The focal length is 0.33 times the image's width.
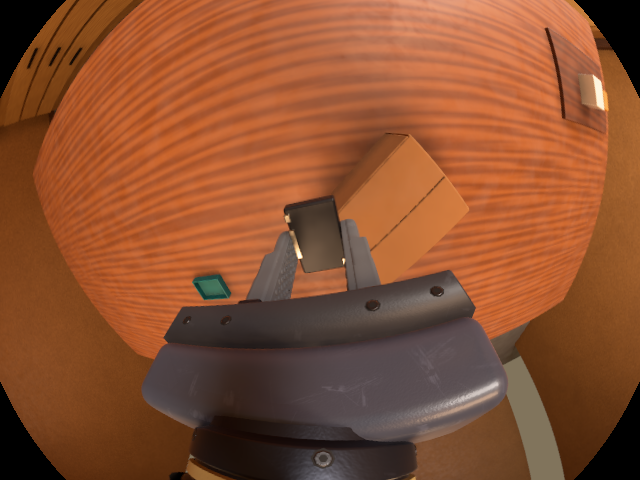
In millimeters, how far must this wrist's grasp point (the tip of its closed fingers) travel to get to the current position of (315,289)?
226

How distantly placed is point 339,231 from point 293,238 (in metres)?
0.03

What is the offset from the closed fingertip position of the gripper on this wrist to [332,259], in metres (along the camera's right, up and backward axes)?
(0.010, -0.017, 0.003)

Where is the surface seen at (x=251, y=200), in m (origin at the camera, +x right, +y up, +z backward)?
(-0.098, 0.056, -0.286)

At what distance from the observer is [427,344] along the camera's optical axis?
42 mm

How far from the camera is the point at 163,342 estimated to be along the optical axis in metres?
0.54

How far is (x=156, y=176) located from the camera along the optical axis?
26.6cm

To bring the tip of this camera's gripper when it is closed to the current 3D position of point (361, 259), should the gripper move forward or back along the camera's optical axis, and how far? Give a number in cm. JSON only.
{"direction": "back", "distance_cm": 5.4}

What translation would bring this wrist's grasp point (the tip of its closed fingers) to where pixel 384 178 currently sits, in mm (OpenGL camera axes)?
(59, 54, -24)

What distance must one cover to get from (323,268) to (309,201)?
5.2 cm

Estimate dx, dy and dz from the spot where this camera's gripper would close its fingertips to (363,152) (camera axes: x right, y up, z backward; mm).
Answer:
(56, 109, -93)

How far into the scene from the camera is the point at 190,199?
28.6cm

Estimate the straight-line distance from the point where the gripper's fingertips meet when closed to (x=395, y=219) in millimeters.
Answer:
89

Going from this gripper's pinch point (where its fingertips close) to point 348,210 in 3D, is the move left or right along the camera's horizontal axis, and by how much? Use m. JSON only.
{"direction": "right", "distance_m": 0.028}

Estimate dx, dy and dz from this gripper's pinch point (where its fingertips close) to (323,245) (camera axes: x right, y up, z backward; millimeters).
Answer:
(3, -6, 8)

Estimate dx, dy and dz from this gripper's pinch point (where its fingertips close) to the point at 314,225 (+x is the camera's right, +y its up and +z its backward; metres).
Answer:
(-0.003, 0.007, 0.016)

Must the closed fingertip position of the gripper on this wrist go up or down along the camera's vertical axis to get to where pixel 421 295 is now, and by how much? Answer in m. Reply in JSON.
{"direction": "down", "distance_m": 0.019}

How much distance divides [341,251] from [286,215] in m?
0.05

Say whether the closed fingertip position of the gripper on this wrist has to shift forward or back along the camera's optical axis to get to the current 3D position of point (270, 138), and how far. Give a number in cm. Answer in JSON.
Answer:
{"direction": "forward", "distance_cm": 8.7}

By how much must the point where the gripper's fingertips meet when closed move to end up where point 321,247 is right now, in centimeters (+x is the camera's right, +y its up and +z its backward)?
(0.2, -0.8, 0.7)
